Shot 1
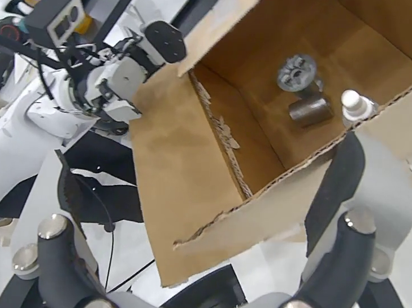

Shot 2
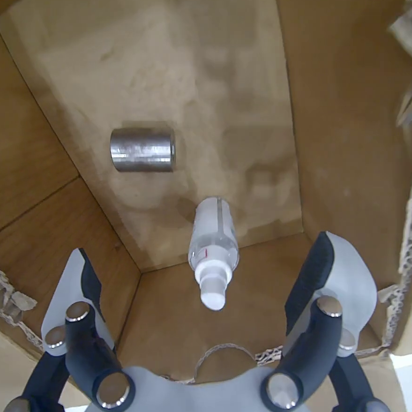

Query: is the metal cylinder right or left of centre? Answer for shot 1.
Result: right
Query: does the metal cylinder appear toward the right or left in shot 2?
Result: left
